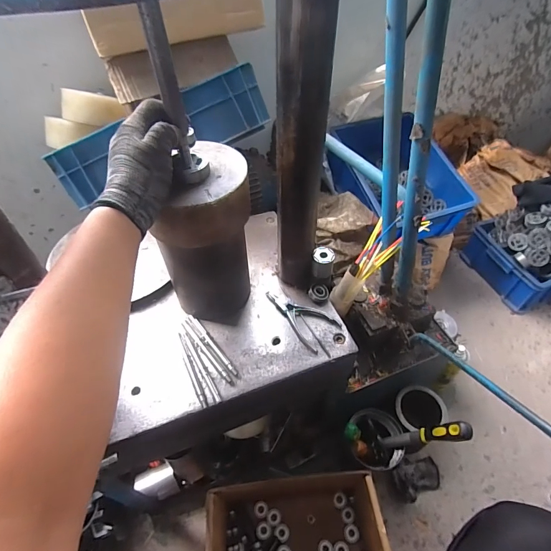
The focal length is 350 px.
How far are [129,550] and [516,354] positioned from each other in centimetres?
112.2

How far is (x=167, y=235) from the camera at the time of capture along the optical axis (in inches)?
17.68

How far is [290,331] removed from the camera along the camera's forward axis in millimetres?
586

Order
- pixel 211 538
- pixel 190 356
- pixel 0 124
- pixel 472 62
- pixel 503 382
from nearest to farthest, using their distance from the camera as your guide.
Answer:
pixel 190 356
pixel 211 538
pixel 0 124
pixel 503 382
pixel 472 62

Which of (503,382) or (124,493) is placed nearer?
(124,493)

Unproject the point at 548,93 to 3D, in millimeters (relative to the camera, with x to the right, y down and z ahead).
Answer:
(1176, -784, 1510)

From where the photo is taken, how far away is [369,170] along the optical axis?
2.243 feet

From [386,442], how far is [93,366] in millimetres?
638

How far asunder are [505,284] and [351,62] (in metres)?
0.850

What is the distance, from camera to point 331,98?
1116mm

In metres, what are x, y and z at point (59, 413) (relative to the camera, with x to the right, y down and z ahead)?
(-0.132, 0.085, 0.215)

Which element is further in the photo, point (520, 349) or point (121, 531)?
point (520, 349)

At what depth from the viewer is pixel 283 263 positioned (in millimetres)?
628

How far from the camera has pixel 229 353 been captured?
55.8 centimetres

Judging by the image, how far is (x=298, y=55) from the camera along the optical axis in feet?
1.214

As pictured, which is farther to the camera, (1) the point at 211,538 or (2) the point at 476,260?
(2) the point at 476,260

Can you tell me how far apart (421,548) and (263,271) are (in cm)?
68.5

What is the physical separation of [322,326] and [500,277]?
0.869m

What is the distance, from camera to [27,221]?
0.973m

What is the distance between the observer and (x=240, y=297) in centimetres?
60.6

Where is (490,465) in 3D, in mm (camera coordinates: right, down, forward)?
(521, 462, 849)

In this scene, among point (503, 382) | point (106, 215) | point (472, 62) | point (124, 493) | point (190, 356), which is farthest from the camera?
point (472, 62)

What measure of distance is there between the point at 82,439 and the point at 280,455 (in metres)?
0.690
